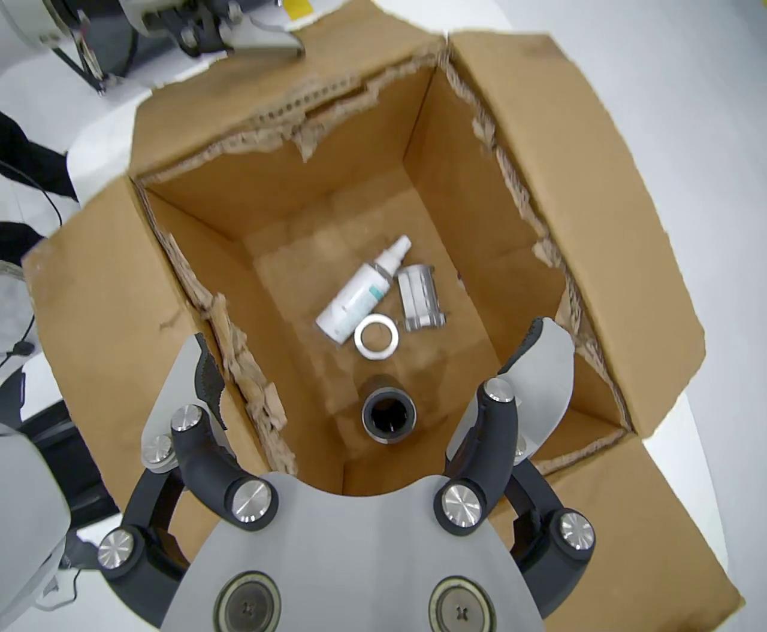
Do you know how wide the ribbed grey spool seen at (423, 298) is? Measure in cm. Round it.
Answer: That'd be about 4 cm.
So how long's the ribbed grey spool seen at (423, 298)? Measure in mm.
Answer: Probably 67 mm.
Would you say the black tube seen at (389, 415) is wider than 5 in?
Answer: No.
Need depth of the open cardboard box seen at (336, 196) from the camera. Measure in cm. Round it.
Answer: Roughly 33 cm from the viewpoint.
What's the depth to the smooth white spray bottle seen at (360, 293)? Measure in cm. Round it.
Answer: I'd say 30 cm.
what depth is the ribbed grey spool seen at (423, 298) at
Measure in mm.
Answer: Around 297 mm.
